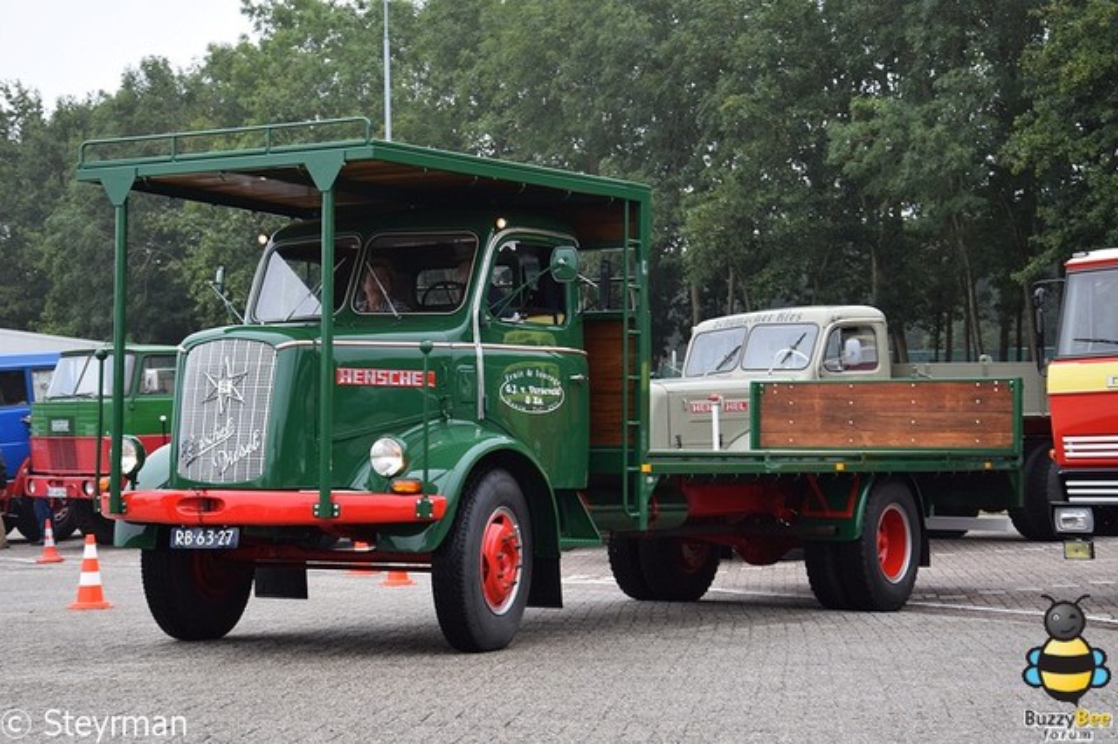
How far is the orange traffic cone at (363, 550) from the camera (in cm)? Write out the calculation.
Endpoints: (362, 540), (362, 577)
Real size ≈ 22.6 cm
Size in the image = 577 - 540 = 37 px
Focal length ≈ 1950 px
Distance from the camera = focal length × real size / size in the image = 1950 × 22.6 / 37 = 1191.1 cm
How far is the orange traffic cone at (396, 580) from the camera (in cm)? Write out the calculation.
Endpoints: (381, 582), (415, 582)
Real size ≈ 32.5 cm
Size in the image = 415 - 381 = 34 px
Distance from the camera = focal length × real size / size in the image = 1950 × 32.5 / 34 = 1864.0 cm
